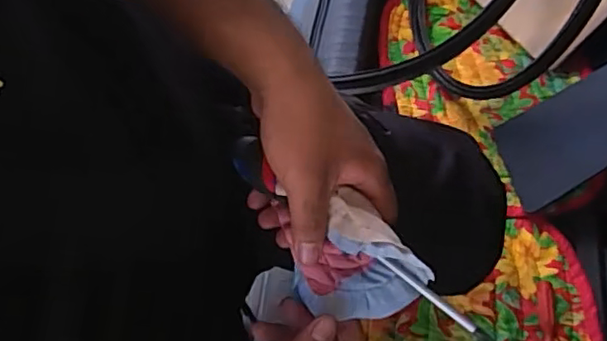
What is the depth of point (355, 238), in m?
0.358
